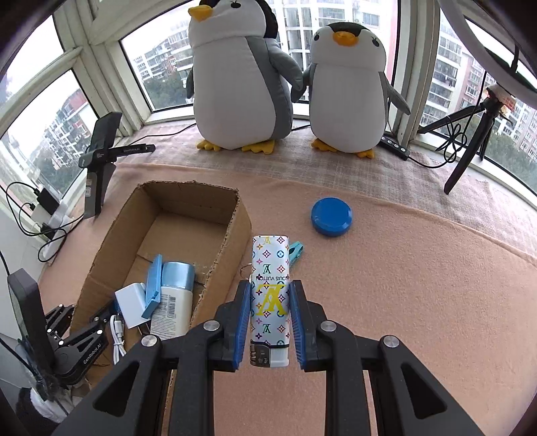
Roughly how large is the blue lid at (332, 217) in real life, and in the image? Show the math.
Real size ≈ 5.0 cm
Opposite edges: (310, 217), (352, 217)
Apparent size = 352 - 310 = 42 px
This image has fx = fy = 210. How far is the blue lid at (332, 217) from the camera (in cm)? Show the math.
Distance = focal length · real size / apparent size = 210 · 5.0 / 42 = 25.0 cm
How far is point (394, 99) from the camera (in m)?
0.208
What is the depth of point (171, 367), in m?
0.063
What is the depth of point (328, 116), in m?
0.256
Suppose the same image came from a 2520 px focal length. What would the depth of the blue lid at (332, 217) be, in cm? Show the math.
Distance = focal length · real size / apparent size = 2520 · 5.0 / 42 = 300.0 cm
